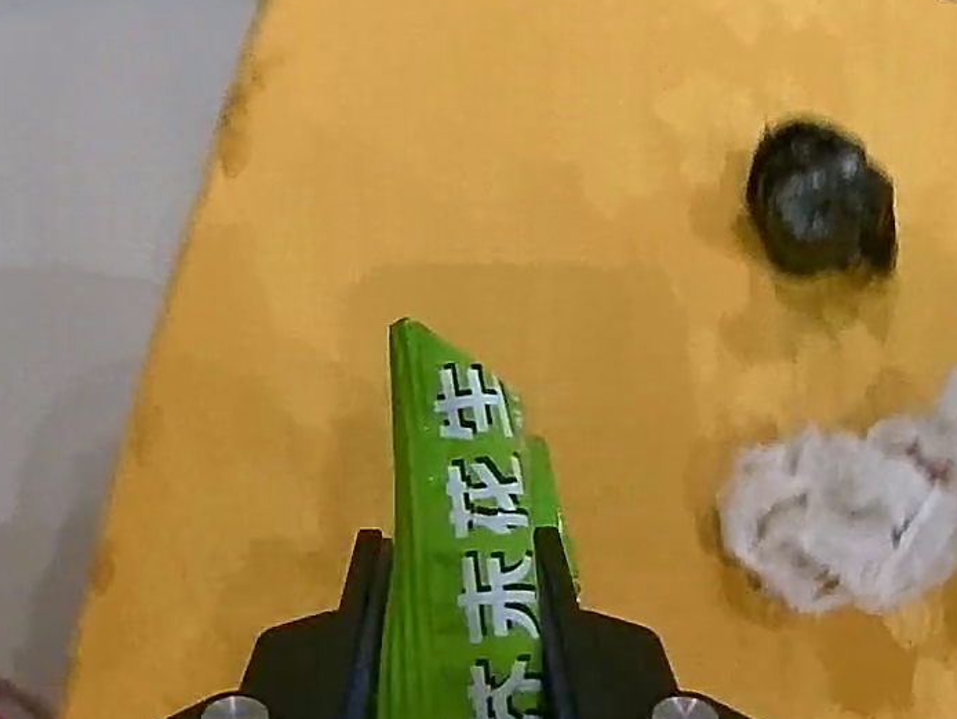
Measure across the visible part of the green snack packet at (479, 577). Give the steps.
Physical size ≈ 1.7 cm
Edges: (390, 573), (540, 580)
Size in the image = sqrt((540 - 390)^2 + (580 - 573)^2) = 150 px
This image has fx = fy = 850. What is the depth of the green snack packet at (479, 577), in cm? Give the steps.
Depth = focal length * physical size / size in the image = 850 * 1.7 / 150 = 9.6 cm
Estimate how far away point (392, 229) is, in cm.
25.6
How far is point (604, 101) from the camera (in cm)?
32.4
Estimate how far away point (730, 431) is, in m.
0.22
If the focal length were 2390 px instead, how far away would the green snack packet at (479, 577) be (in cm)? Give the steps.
Depth = focal length * physical size / size in the image = 2390 * 1.7 / 150 = 27.1 cm
